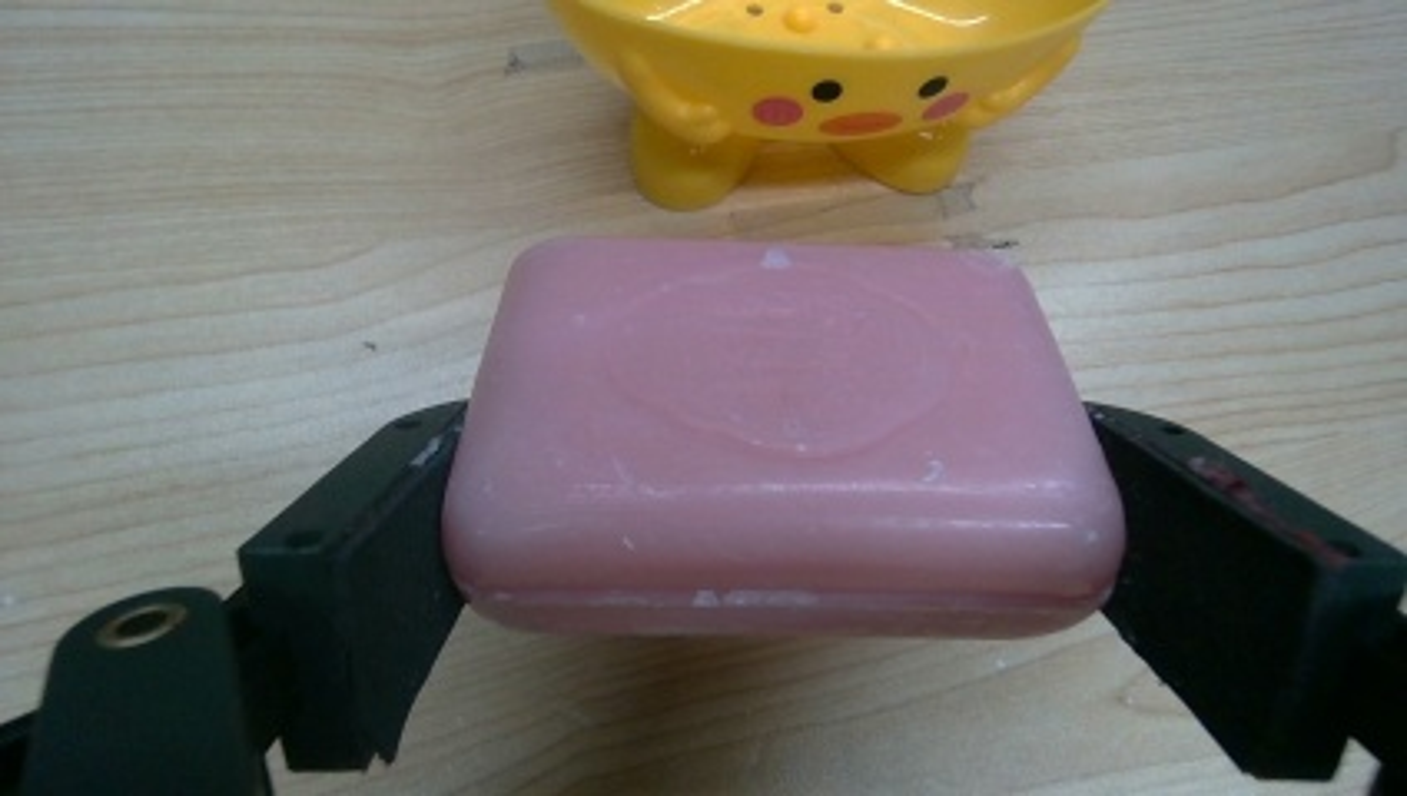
### Measured from the camera, what are the coordinates of the slick pink soap bar along x forward, y left, z up? Please use metres.
(0.076, -0.008, -0.005)

